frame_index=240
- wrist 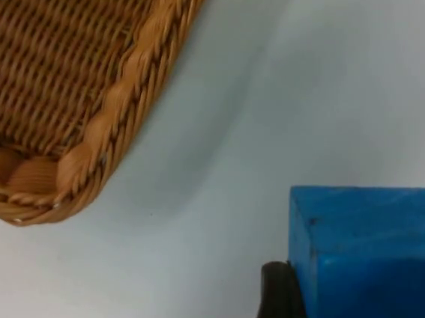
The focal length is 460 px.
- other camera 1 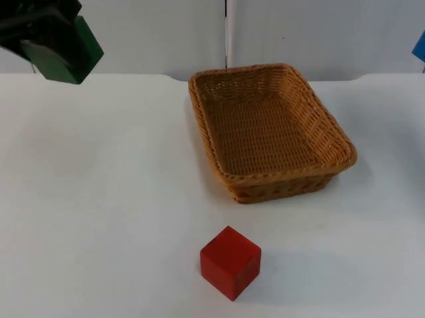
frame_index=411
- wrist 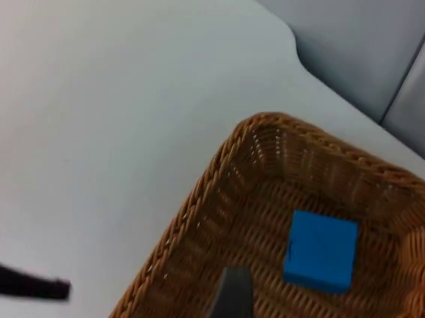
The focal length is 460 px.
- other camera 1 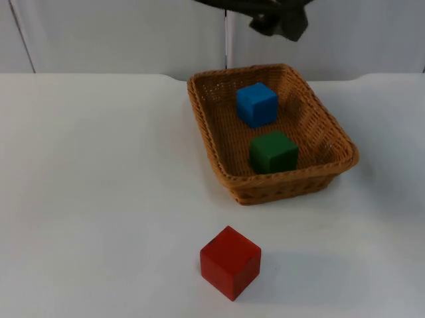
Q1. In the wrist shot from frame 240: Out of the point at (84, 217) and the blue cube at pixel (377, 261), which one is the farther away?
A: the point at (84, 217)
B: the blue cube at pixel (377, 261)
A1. A

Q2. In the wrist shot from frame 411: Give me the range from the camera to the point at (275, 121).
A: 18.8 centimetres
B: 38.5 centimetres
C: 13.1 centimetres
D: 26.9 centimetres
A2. B

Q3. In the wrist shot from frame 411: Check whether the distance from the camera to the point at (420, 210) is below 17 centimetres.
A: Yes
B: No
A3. B

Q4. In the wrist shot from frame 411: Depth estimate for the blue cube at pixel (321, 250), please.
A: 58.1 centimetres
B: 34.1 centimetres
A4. B

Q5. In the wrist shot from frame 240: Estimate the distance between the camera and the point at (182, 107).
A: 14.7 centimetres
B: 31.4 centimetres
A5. B

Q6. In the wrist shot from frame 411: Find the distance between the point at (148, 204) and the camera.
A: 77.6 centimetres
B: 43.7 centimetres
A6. B

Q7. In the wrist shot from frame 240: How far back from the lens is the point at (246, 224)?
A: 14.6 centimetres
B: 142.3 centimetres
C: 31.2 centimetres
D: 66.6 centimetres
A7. C

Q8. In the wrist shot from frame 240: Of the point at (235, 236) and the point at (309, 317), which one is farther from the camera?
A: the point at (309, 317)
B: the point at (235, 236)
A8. B

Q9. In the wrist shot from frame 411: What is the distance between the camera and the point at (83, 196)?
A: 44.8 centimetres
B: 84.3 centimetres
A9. A

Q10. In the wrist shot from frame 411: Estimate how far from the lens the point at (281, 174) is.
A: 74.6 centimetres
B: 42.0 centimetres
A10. B

